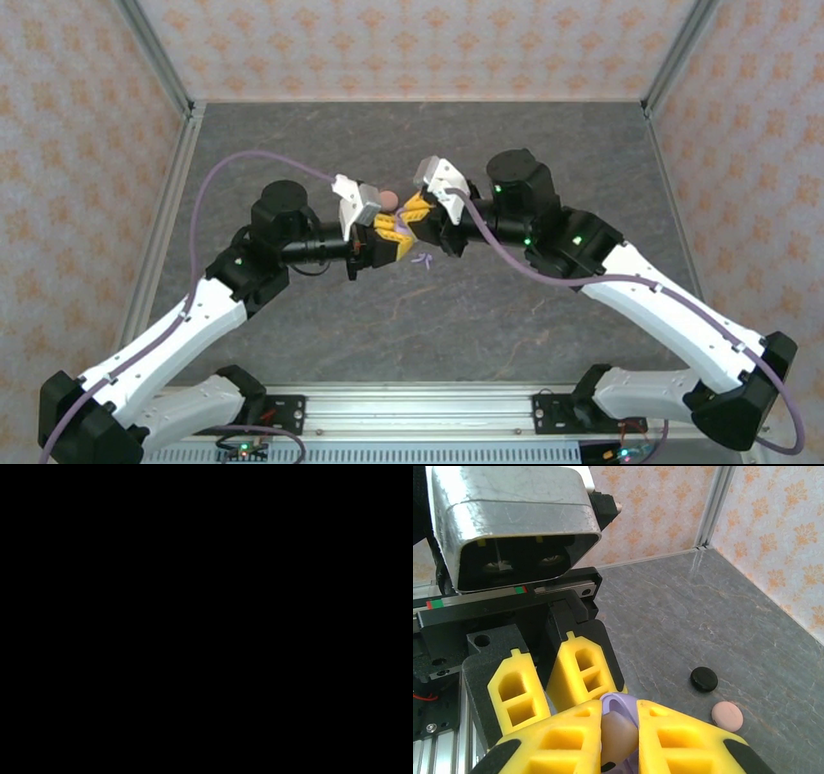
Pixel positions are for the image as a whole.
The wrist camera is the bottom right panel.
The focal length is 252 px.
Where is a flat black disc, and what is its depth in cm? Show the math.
Pixel: (703, 678)
Opposite edges: (694, 688), (712, 671)
Size in pixels = √((712 - 694)² + (688 - 671)²) = 25 px
True size ≈ 4.7 cm
Distance from the camera = focal length × true size / size in pixels = 252 × 4.7 / 25 = 47.4 cm
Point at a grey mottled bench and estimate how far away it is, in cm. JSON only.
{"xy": [670, 627], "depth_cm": 56.4}
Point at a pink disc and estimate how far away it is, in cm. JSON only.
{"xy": [727, 715], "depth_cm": 41.2}
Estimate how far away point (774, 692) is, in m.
0.465
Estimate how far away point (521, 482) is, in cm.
6.7
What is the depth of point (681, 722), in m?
0.072
